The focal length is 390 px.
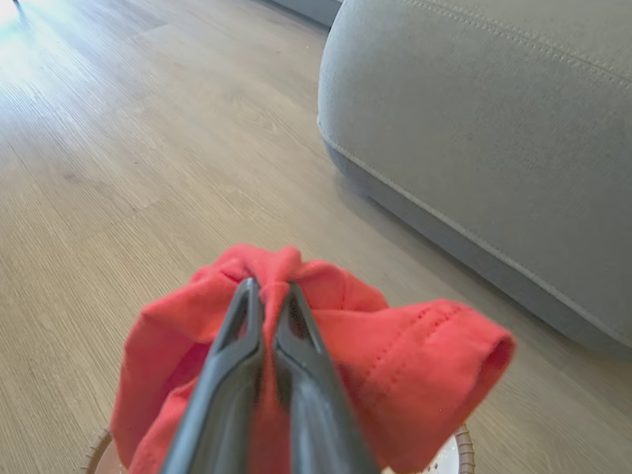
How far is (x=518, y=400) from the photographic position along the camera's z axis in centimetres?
51.0

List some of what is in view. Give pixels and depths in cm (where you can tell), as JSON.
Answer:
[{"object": "red clothing", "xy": [411, 365]}, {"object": "basket", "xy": [466, 459], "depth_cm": 32.0}, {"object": "seat", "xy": [570, 166], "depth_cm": 38.6}]

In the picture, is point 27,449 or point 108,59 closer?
point 27,449

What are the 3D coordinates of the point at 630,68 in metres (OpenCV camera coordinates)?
(0.263, -0.142, 0.341)

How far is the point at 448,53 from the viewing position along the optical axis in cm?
42.1

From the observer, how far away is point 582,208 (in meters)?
0.397

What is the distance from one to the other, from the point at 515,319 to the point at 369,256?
0.226 metres

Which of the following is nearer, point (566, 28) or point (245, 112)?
point (566, 28)

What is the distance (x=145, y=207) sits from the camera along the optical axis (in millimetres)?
664

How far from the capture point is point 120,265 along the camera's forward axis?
588 millimetres

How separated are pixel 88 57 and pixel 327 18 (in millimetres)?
644

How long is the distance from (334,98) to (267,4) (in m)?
0.854

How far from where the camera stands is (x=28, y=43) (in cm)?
99.3

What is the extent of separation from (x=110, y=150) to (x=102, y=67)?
0.339m

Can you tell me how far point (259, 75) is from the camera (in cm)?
95.5

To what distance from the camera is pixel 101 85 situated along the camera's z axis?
0.889 meters

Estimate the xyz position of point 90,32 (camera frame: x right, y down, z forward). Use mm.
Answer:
(-635, -579, 1041)

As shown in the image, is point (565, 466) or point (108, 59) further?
point (108, 59)
